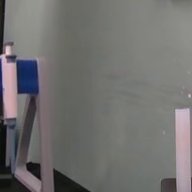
Q1. From this vantage point, how far off is point (109, 35)? Tell me briefly.
A1. Close to 3.8 ft.

Q2. what is distance between point (109, 35) and point (128, 107)
Answer in a sentence.
A2. I'd say 0.8 ft.

Q3. i need the depth for point (130, 51)
Tell me briefly.
A3. 3.5 ft.

Q4. How far away does point (128, 107) sit from the point where this was shot? Tell me briefly.
A4. 3.6 ft.

Q5. Find the distance between point (92, 2) and the camera. Answer in a sentence.
A5. Point (92, 2) sits about 4.0 ft away.

Q6. Range to point (56, 107)? Tell me briefly.
A6. Estimated at 4.9 ft.

